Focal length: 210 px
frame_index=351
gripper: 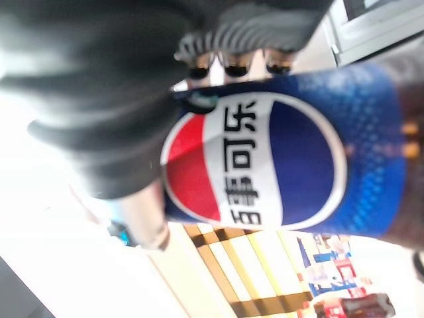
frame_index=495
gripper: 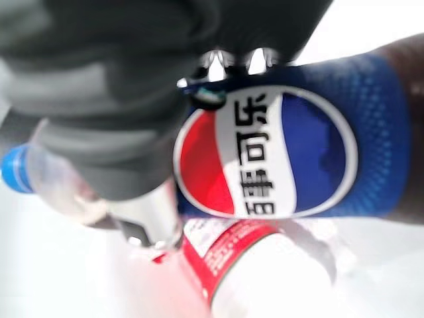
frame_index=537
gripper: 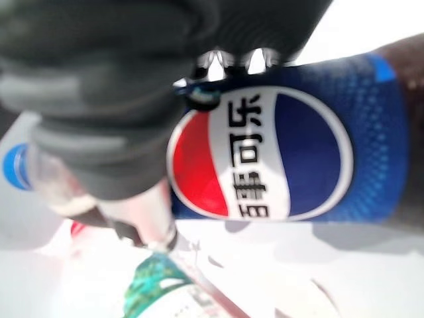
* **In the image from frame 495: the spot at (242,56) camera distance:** 8.6 centimetres.
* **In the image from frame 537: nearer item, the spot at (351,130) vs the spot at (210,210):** The spot at (351,130).
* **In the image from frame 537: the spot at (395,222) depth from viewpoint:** 7.8 centimetres.
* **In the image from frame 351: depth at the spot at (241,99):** 8.4 centimetres.
